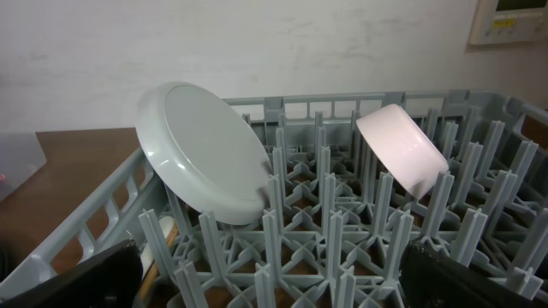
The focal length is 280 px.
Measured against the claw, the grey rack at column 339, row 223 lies right.
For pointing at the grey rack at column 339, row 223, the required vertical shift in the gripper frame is down.
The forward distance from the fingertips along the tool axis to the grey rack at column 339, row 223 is 10.4 centimeters.
